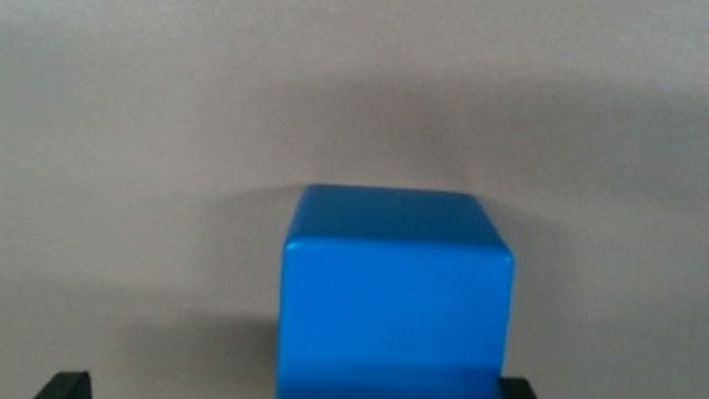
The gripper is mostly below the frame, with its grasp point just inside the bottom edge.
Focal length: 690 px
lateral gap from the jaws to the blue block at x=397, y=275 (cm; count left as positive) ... -2
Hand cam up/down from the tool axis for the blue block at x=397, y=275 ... up
